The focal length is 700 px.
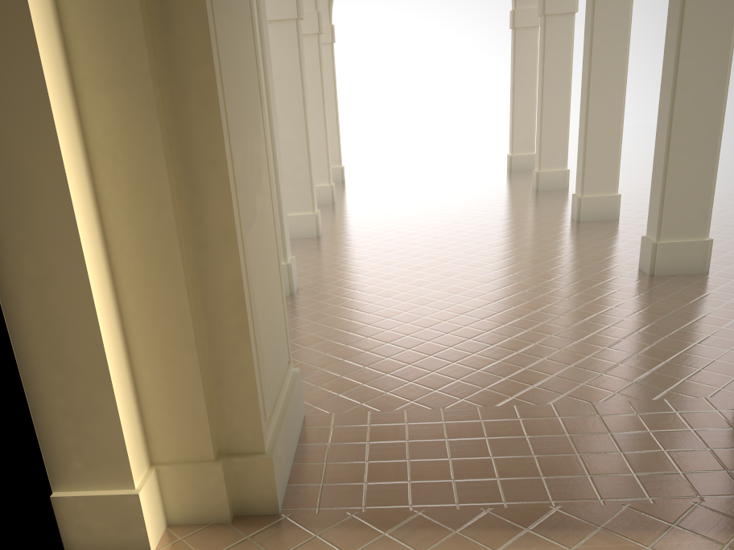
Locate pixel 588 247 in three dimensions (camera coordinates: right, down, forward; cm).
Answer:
(336, -40, 1100)

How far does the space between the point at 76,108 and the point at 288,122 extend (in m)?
9.17

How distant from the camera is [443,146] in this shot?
2933 centimetres

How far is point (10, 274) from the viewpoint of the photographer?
3637 mm

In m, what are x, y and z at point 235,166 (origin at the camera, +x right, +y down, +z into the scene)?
(-0.74, -0.59, 4.06)

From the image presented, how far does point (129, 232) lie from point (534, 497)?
2.92m

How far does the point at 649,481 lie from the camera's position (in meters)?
4.50

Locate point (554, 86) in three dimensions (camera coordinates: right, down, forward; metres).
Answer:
(4.04, -3.99, 16.14)

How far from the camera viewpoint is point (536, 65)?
64.9ft

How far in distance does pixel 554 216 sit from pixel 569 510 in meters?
9.91

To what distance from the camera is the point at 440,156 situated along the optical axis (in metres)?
25.7

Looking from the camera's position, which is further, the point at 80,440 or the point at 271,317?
the point at 271,317

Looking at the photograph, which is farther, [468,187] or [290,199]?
[468,187]

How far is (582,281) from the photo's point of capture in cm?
918

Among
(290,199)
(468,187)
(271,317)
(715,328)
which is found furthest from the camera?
(468,187)

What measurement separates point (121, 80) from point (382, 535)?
287cm

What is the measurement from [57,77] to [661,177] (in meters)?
7.48

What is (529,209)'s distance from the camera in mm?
14457

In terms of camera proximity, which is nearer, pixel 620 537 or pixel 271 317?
pixel 620 537

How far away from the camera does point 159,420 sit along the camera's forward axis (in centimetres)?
415

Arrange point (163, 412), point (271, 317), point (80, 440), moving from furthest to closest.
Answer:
point (271, 317) → point (163, 412) → point (80, 440)

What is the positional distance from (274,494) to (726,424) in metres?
3.39

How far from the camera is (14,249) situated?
3.60 meters
